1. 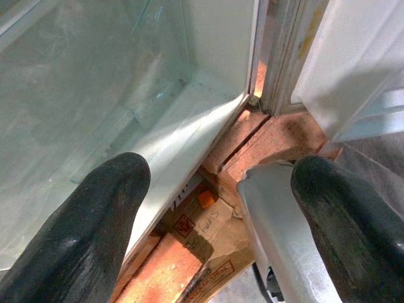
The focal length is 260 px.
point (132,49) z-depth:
279 mm.
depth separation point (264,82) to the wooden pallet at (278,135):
55 mm.
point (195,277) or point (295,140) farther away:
Point (195,277).
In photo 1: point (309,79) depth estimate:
323 mm.
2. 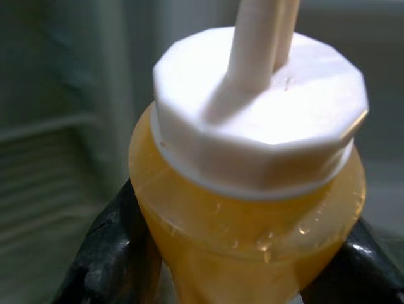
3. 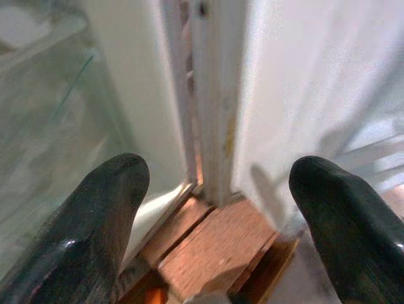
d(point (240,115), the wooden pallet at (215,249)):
236 mm.
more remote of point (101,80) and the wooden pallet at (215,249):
The wooden pallet at (215,249).
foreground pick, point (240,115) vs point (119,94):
Point (240,115).
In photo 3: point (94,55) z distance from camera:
246 mm.
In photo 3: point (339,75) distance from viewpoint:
131 mm.
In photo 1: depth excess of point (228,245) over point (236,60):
192 mm.
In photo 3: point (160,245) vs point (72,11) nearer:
Point (72,11).
